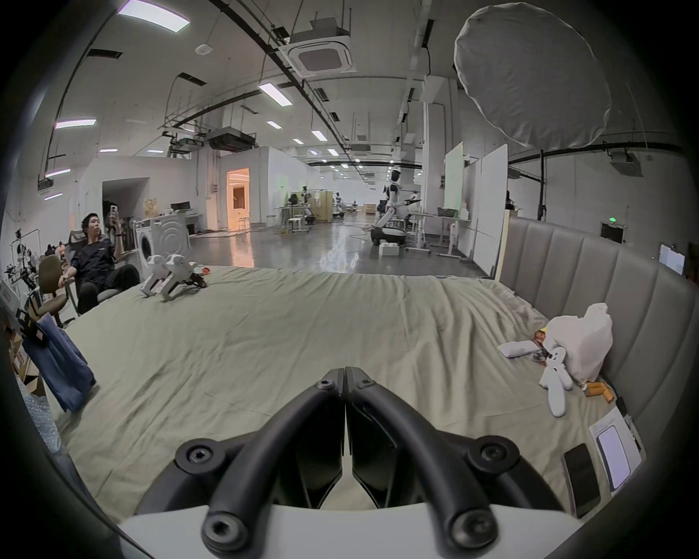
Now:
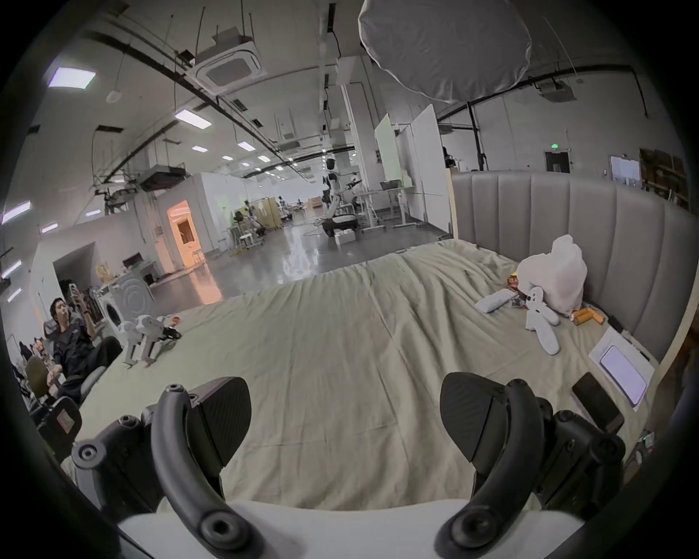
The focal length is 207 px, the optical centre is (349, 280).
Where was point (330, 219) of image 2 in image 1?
[380, 228]
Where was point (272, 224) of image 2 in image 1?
[323, 216]
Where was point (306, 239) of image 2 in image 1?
[350, 241]
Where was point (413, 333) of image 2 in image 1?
[431, 354]
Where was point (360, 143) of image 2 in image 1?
[429, 164]
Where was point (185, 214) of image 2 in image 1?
[244, 181]
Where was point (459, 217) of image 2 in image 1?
[505, 260]
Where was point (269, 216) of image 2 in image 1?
[322, 208]
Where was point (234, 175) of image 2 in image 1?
[300, 160]
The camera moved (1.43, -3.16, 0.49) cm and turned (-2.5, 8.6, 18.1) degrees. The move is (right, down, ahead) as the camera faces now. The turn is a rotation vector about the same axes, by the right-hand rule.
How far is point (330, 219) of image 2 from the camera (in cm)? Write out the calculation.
In image 1: (380, 228)
Lens distortion: small
With the camera's turn undone = (380, 228) rotated by (2.5, -8.6, -18.1) degrees = (330, 216)
Disparity in y = 216 - 219 = -3 px, too small to triangulate
Depth by eye ≈ 389.2 cm
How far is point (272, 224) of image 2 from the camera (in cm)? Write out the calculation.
In image 1: (323, 216)
Lens distortion: small
With the camera's turn undone = (323, 216) rotated by (2.5, -8.6, -18.1) degrees = (269, 220)
Disparity in y = 220 - 224 = -4 px, too small to triangulate
Depth by eye ≈ 633.1 cm
